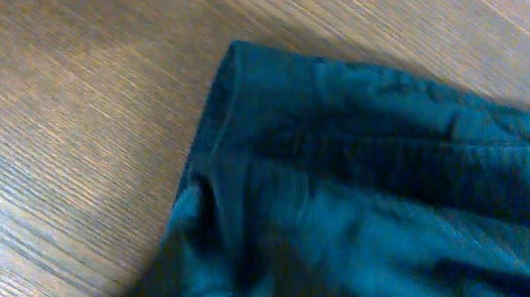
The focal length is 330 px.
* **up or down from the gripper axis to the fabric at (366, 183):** down
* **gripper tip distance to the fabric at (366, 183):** 12 cm
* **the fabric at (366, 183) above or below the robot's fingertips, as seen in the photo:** above
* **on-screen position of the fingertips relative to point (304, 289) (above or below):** above
